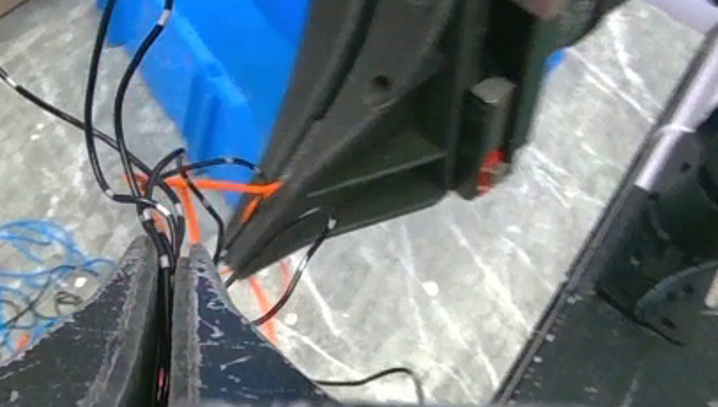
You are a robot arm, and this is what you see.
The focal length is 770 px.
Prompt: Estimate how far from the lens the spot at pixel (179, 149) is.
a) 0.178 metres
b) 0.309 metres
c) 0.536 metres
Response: c

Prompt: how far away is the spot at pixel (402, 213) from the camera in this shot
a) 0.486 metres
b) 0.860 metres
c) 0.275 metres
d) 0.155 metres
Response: c

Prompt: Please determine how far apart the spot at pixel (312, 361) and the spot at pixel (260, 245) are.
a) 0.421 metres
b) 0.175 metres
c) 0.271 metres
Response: c

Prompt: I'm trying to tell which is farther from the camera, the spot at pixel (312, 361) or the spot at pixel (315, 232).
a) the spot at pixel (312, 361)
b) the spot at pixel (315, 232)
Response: a

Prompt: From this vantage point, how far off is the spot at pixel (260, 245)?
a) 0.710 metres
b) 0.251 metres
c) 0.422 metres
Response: b

